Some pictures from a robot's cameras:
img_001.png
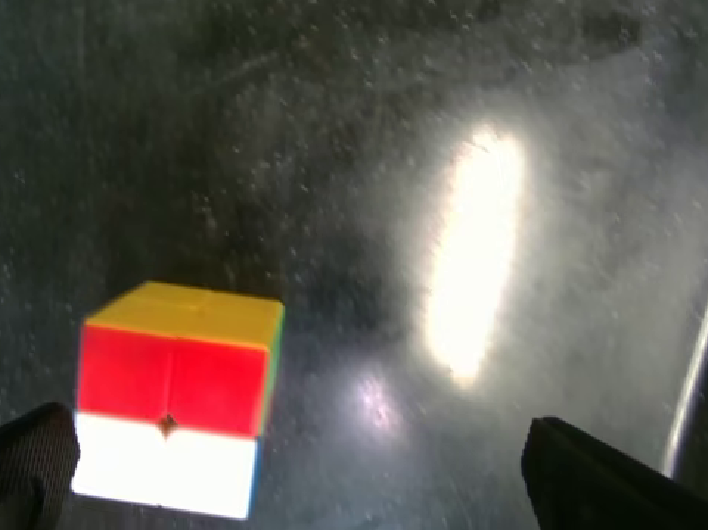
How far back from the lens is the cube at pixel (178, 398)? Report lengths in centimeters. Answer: Approximately 12.6 cm.
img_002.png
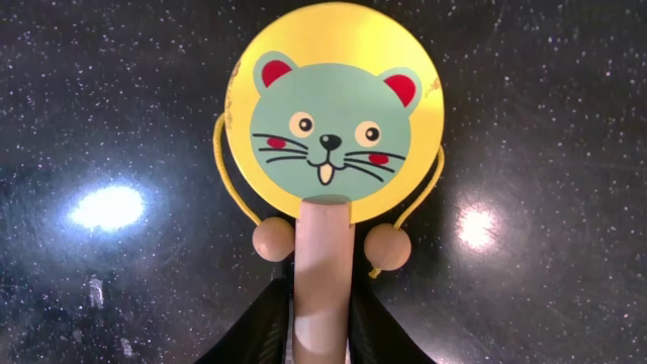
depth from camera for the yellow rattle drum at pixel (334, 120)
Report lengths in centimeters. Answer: That's 7.3 cm.
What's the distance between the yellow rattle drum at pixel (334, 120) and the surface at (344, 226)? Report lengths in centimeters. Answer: approx 2.5 cm
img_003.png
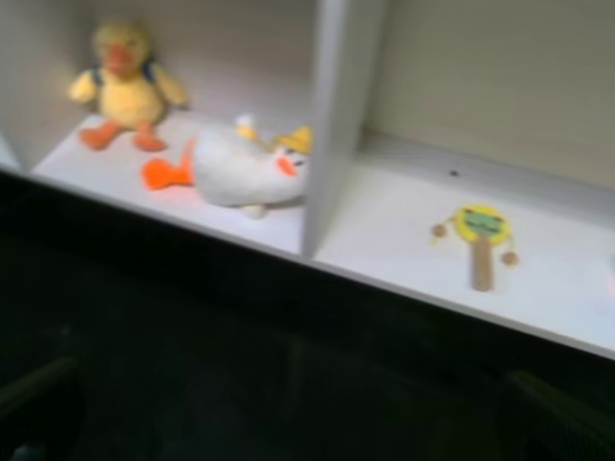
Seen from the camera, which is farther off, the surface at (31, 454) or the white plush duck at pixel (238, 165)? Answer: It would be the white plush duck at pixel (238, 165).
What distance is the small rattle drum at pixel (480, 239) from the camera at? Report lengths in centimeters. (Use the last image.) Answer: The small rattle drum at pixel (480, 239) sits about 42.9 cm away.
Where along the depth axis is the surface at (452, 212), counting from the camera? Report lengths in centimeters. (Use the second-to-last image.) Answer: It's about 8.8 cm away.
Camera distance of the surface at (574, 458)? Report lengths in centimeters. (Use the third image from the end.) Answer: The surface at (574, 458) sits about 8.6 cm away.
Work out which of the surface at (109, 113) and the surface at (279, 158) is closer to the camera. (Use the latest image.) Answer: The surface at (279, 158) is the nearer one.
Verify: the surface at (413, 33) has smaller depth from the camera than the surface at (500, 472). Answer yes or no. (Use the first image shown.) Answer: Yes.
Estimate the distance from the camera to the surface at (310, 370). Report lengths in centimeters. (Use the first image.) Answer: That's 18.2 cm.
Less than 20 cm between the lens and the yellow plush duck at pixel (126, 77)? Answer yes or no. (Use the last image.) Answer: No.
